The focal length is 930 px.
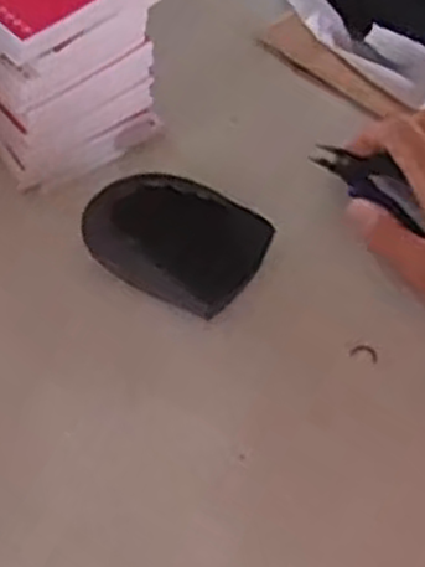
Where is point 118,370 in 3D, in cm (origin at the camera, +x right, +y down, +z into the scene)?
(-4.5, 4.1, 44.6)

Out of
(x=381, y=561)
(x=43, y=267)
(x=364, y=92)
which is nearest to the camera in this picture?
(x=381, y=561)

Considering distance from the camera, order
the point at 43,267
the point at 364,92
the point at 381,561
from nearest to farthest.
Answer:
the point at 381,561, the point at 43,267, the point at 364,92

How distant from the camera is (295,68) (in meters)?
0.549

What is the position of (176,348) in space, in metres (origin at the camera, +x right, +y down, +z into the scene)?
(-0.017, 0.030, 0.446)

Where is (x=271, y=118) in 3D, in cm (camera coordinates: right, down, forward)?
(3.4, -9.5, 53.2)

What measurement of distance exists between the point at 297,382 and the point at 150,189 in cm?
12.0

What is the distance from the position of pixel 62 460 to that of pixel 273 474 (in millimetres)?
95

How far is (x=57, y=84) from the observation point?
455mm

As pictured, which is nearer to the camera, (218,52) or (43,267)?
(43,267)

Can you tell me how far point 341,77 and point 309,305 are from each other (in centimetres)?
15.4

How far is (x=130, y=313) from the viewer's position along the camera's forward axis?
0.458 metres

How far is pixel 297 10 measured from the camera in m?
0.560

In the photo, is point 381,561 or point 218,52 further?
point 218,52

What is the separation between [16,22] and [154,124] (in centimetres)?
12.8

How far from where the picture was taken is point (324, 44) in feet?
1.790

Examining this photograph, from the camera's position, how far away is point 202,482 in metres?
0.422

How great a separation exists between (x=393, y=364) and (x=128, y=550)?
5.95 inches

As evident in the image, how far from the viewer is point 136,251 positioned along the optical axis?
1.479 ft

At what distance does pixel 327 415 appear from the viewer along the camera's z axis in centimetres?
44.2

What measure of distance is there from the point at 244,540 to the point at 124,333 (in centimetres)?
10.9

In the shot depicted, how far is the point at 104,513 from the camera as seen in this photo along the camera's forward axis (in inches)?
16.35
